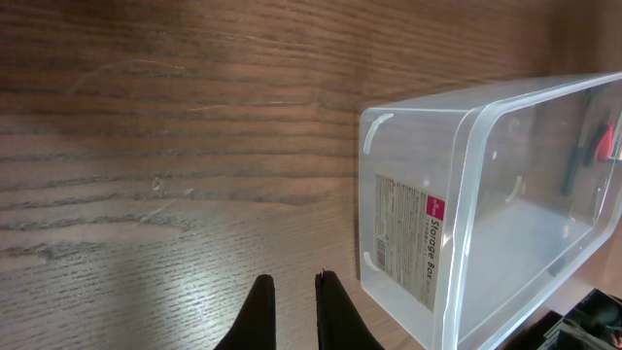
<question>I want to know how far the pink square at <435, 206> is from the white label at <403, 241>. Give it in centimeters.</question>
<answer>~4.3 centimeters.</answer>
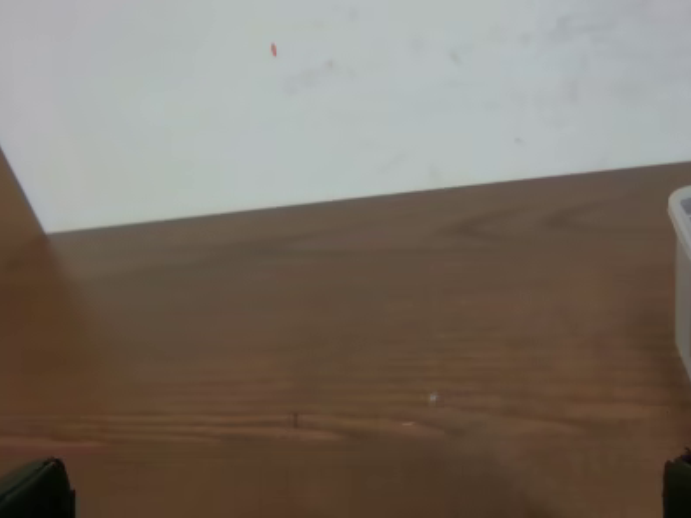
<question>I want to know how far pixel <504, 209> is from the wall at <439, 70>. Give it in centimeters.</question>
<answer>~14.7 centimeters.</answer>
